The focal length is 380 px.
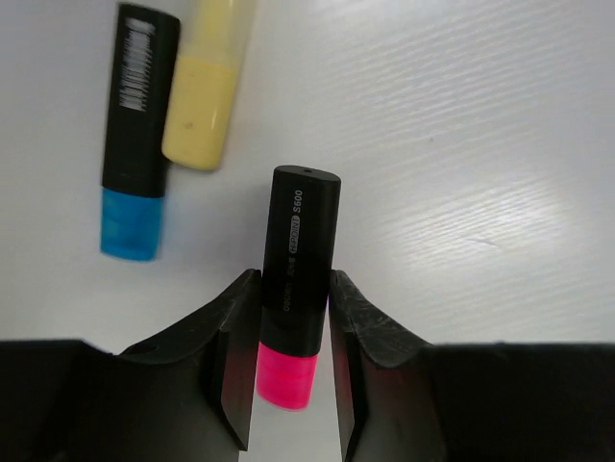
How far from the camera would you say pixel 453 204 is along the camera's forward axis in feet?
0.558

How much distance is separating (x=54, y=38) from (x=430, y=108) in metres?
0.158

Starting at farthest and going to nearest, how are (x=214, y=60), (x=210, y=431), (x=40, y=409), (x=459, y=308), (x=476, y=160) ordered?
(x=459, y=308), (x=476, y=160), (x=214, y=60), (x=210, y=431), (x=40, y=409)

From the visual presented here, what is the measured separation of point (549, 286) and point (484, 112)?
0.300 feet

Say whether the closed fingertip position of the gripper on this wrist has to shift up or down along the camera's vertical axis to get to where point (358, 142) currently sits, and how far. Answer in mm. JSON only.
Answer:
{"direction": "up", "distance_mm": 57}

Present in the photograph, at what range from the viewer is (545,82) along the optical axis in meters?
0.151

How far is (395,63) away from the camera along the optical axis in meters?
0.151

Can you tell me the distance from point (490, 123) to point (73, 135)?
0.182m

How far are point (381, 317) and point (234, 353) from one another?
0.127 feet

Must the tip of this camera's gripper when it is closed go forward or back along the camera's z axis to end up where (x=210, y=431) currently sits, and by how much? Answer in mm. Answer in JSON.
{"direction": "back", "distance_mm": 80}

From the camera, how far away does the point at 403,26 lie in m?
0.147

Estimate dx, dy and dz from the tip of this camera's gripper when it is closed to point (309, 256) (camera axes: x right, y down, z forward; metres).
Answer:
(0.006, -0.009, -0.018)

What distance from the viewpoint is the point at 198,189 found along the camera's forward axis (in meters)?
0.172

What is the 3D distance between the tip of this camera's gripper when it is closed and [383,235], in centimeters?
5.1

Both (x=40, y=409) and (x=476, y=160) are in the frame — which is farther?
(x=476, y=160)

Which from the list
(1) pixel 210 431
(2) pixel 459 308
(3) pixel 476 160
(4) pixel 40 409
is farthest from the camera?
(2) pixel 459 308

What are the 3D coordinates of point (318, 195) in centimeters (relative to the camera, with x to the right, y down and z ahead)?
(0.3, -1.3, 12.5)

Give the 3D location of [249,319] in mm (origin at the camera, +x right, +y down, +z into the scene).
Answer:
(-15, 21, 94)

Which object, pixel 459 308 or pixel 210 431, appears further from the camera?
pixel 459 308

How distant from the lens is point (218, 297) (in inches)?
4.37

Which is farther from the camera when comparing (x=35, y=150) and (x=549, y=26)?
(x=35, y=150)

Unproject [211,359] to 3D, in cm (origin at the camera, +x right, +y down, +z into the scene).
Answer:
(-1.6, 2.1, 6.3)

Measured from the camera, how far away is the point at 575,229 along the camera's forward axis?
17.2 cm

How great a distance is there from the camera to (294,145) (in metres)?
0.164

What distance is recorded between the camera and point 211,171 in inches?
6.66

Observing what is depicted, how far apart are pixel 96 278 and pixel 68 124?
0.247 feet

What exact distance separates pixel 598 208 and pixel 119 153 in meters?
0.210
